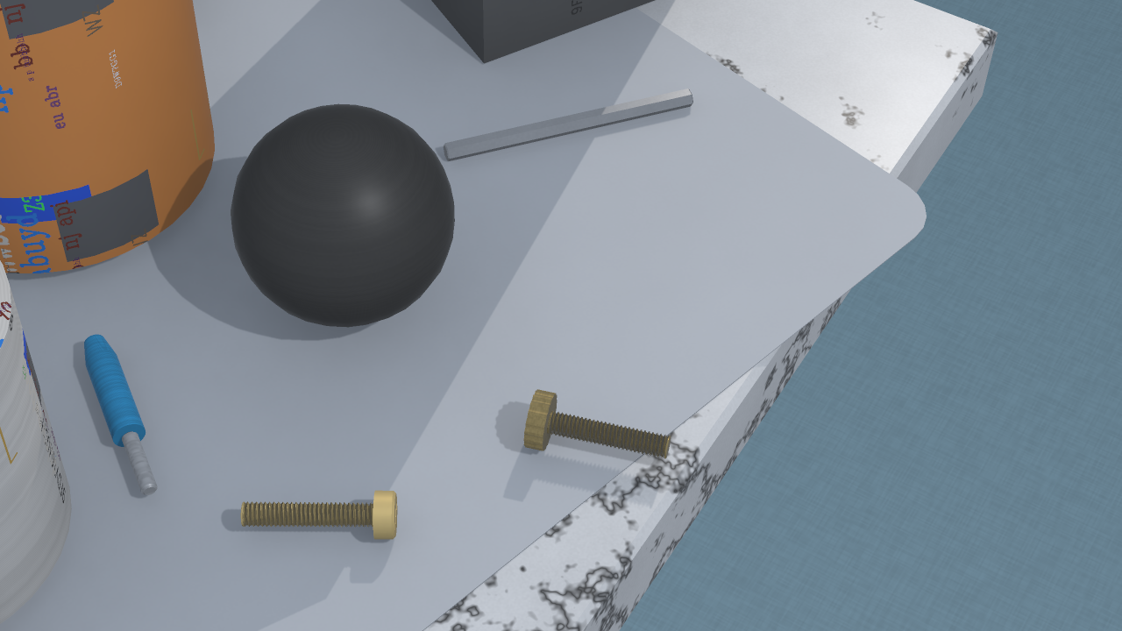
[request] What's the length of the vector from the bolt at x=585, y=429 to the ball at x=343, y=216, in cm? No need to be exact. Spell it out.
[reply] eight centimetres
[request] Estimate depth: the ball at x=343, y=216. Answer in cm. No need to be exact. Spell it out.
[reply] forty-five centimetres
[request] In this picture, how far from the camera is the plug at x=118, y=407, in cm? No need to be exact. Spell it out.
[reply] forty-six centimetres
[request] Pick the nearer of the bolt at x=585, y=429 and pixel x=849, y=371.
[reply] the bolt at x=585, y=429
